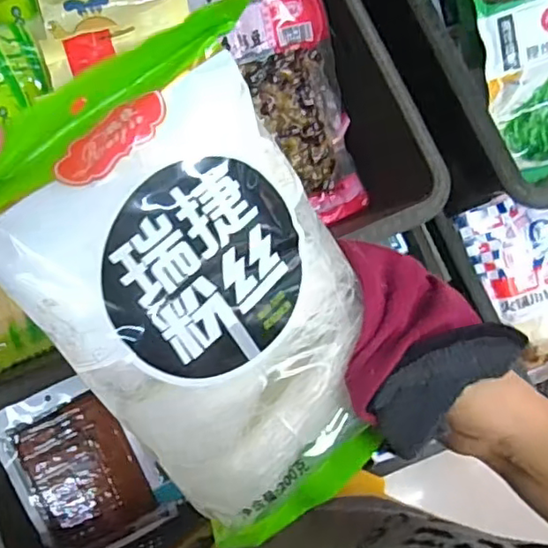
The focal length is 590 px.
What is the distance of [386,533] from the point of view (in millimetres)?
320

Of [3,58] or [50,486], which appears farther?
[50,486]

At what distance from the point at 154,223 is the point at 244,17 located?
1.177 ft

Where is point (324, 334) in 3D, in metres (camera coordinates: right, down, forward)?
(0.023, 0.029, 0.288)

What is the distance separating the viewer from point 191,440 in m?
0.268

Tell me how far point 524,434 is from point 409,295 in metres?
0.097

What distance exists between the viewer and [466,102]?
0.528m

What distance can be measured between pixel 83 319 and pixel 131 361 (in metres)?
0.027

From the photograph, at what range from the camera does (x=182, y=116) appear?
0.756ft

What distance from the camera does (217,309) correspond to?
0.805 ft

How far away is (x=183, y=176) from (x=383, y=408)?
0.144 meters

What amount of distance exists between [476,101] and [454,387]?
32.7 cm

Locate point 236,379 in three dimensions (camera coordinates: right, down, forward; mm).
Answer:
(-18, 46, 259)

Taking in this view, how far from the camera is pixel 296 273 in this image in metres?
0.269

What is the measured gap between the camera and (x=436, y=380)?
28.1 cm

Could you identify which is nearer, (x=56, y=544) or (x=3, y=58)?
(x=3, y=58)

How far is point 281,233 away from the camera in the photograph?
0.857ft

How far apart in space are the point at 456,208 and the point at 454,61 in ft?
0.508

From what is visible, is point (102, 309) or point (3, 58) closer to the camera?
point (102, 309)

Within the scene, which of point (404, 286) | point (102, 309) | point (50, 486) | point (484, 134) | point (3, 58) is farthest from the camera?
point (50, 486)

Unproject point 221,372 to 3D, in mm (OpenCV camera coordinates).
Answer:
(-24, 43, 254)

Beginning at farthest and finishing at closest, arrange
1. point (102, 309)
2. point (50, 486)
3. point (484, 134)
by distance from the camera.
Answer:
point (50, 486), point (484, 134), point (102, 309)

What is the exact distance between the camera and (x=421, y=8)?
1.732ft
